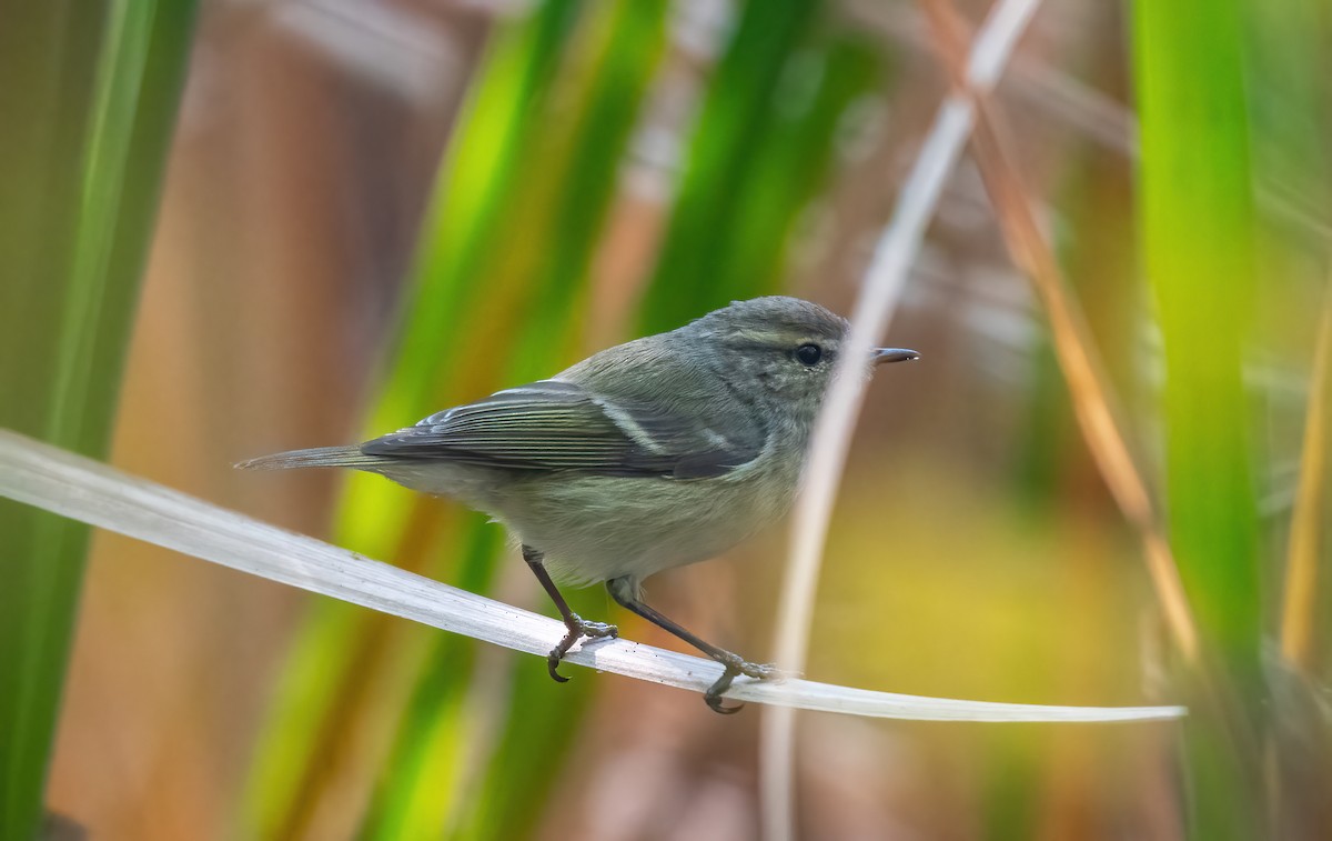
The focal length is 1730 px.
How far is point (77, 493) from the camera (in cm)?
19.0
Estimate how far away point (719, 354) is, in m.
0.271
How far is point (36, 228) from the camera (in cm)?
20.6
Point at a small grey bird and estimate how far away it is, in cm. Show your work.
Pixel: (632, 456)
Edges: (242, 467), (914, 354)
Apparent size = sqrt((914 - 242)^2 + (467 - 354)^2) = 681 px
Real size ≈ 9.9 cm
Distance from the camera = focal length * real size / apparent size = 1730 * 9.9 / 681 = 25.1 cm
